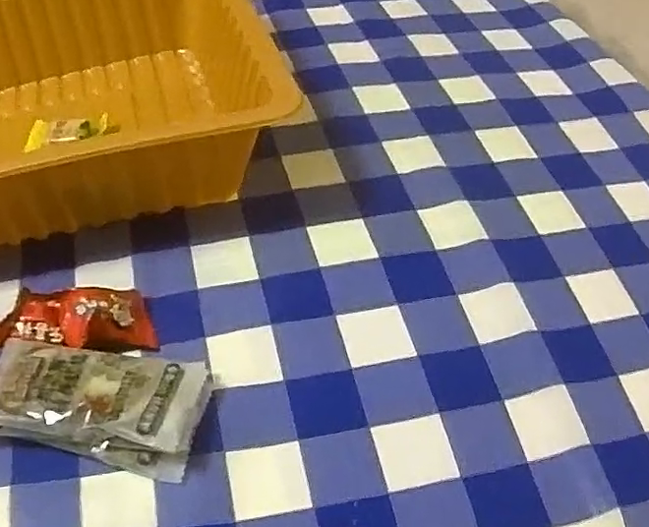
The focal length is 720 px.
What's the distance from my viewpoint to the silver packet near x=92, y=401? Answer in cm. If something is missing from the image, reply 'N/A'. That's 25.0 centimetres.
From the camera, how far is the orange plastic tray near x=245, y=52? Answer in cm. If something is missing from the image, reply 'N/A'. Depth: 35.1 centimetres.
